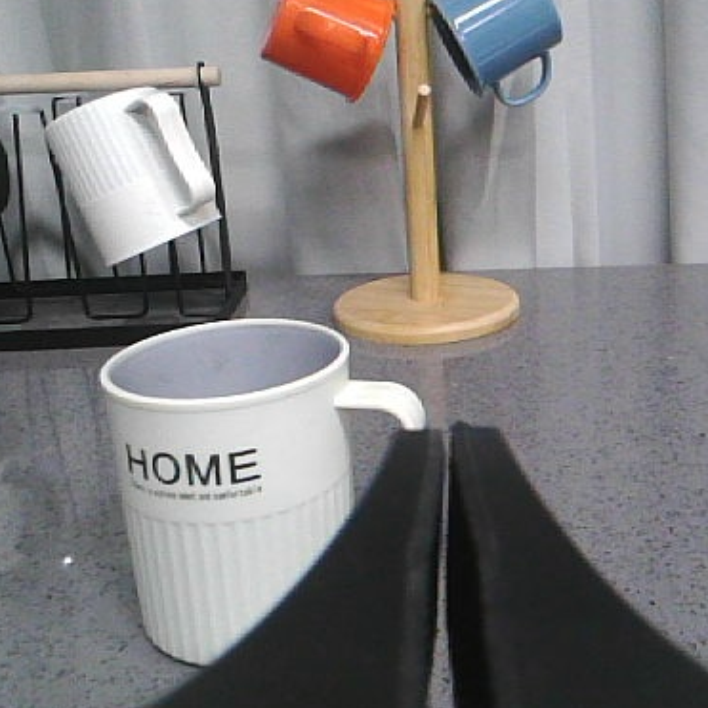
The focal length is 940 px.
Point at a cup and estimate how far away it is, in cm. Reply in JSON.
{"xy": [229, 481], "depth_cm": 29.2}
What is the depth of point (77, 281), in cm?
74.8
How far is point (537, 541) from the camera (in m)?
0.085
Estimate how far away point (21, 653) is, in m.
0.324
